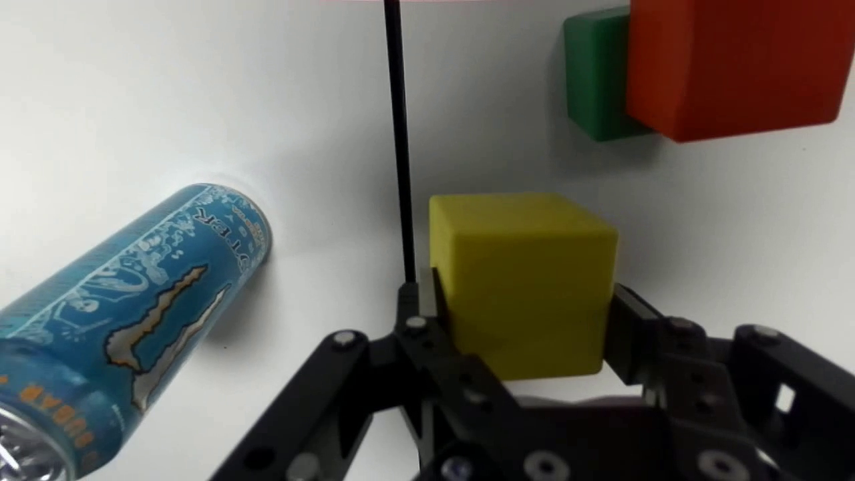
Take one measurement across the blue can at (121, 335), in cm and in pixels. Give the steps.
True size: about 6.0 cm
Edges: (47, 280), (173, 375)
Size in the image = sqrt((173 - 47)^2 + (375 - 280)^2) = 158 px
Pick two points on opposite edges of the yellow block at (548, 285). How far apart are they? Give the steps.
True size: about 5.2 cm
Edges: (443, 287), (612, 284)
Size in the image = sqrt((612 - 443)^2 + (287 - 284)^2) = 169 px
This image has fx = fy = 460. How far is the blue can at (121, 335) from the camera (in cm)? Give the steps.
Distance from the camera = focal length * true size / size in the image = 460 * 6.0 / 158 = 17.5 cm
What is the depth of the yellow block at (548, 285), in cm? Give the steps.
Distance from the camera = focal length * true size / size in the image = 460 * 5.2 / 169 = 14.2 cm
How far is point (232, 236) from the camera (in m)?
0.247
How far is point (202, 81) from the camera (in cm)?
25.0
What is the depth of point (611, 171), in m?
0.259
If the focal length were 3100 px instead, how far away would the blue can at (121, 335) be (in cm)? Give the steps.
Distance from the camera = focal length * true size / size in the image = 3100 * 6.0 / 158 = 117.7 cm
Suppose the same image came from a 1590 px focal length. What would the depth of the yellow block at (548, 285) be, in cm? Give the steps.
Distance from the camera = focal length * true size / size in the image = 1590 * 5.2 / 169 = 48.9 cm
